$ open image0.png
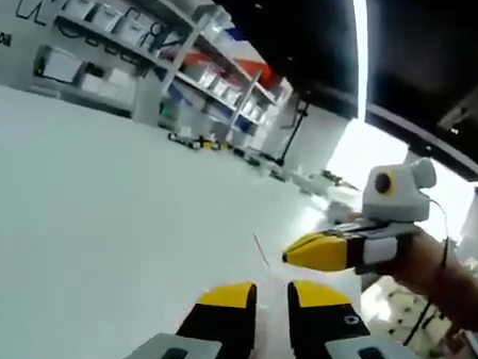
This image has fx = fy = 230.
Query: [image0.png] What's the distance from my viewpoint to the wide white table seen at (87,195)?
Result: 0.29 m
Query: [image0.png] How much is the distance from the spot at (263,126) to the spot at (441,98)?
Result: 3.43 m
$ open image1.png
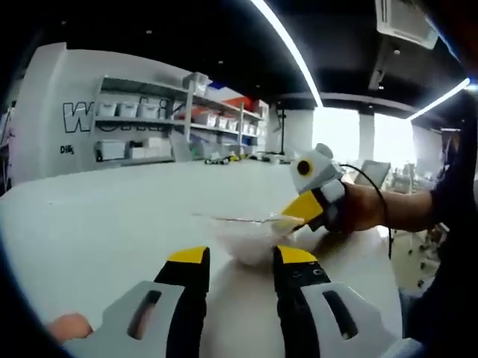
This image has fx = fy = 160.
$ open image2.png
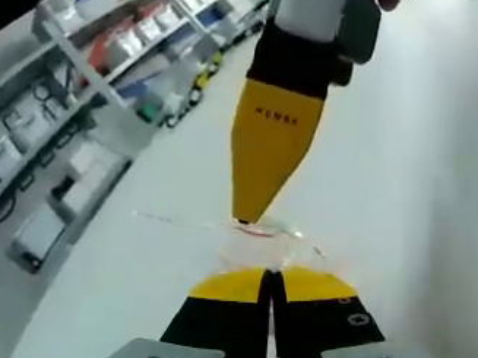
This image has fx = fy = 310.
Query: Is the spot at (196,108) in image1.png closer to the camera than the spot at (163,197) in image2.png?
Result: no
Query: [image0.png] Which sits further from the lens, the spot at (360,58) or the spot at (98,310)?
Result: the spot at (360,58)
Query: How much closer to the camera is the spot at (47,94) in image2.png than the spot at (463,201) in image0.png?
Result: 0.96 m
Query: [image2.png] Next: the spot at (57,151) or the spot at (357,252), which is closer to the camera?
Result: the spot at (357,252)
